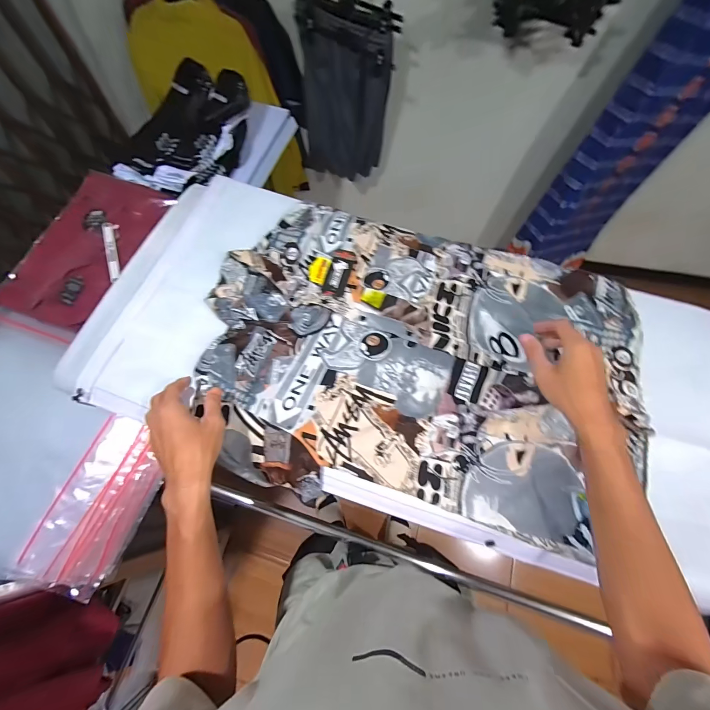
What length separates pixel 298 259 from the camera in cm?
59.5

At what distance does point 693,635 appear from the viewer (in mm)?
300

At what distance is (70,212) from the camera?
2.264 feet

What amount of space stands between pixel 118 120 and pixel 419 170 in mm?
1434

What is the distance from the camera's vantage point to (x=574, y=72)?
3.760 ft

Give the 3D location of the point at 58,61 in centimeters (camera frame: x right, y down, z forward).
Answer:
(-120.0, -118.6, 131.9)

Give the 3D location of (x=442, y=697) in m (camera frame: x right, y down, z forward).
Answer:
(0.056, 0.217, 0.207)

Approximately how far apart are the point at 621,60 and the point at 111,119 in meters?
2.108

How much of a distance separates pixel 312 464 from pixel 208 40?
1.343 metres

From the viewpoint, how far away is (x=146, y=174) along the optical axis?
2.353ft

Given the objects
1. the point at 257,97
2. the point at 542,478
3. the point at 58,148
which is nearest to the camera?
the point at 542,478

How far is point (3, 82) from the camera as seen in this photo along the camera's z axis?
1.192 metres

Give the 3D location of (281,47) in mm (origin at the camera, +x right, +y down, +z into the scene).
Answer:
(-259, -1085, 1149)

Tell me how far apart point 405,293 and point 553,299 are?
25.7 centimetres

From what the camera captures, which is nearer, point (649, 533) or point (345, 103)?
point (649, 533)

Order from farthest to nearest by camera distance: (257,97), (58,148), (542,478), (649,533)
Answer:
(58,148) > (257,97) > (542,478) > (649,533)

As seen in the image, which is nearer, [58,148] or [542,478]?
[542,478]

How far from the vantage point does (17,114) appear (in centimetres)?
126.2

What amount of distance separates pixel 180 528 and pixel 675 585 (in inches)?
20.16

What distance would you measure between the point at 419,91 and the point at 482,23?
10.58 inches

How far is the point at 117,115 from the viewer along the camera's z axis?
149.8cm

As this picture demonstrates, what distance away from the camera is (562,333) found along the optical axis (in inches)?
16.59

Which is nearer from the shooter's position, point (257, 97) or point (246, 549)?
point (257, 97)
